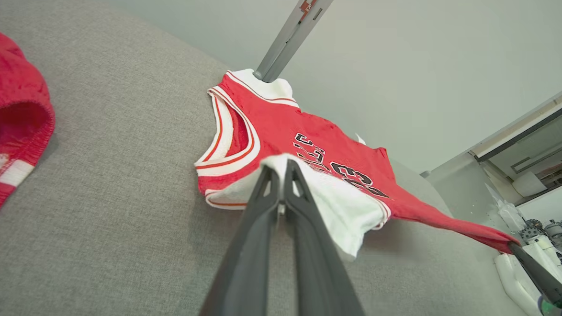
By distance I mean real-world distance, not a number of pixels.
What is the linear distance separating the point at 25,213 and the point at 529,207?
4.388m

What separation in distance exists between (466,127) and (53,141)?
129.0 cm

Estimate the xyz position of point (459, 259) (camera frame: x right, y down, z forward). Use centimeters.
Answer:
(39.8, 22.6, 52.0)

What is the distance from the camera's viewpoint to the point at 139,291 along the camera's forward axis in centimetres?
17.9

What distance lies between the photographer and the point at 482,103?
909 mm

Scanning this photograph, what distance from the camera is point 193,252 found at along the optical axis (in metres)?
0.215

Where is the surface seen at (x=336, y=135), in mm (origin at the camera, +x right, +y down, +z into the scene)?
(117, -47, 494)

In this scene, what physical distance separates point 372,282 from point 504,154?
5.131m

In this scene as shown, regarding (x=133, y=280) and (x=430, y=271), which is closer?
(x=133, y=280)

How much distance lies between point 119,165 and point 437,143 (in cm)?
122.2

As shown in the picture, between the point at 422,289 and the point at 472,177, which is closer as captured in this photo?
the point at 422,289

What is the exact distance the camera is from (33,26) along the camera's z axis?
25.2 centimetres

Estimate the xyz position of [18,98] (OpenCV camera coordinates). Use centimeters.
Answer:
(-19.0, -4.3, 15.4)

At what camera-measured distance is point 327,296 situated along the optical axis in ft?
0.182

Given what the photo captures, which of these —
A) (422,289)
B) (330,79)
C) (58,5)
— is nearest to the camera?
(58,5)

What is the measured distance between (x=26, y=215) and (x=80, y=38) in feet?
0.779

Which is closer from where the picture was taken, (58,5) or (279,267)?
(279,267)

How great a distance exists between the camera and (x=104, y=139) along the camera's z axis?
0.221m

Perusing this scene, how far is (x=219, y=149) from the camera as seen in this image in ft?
0.937

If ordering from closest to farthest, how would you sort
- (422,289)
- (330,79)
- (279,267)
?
(279,267) → (422,289) → (330,79)

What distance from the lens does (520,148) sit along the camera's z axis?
149.11 inches

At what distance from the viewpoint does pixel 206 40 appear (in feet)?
2.263
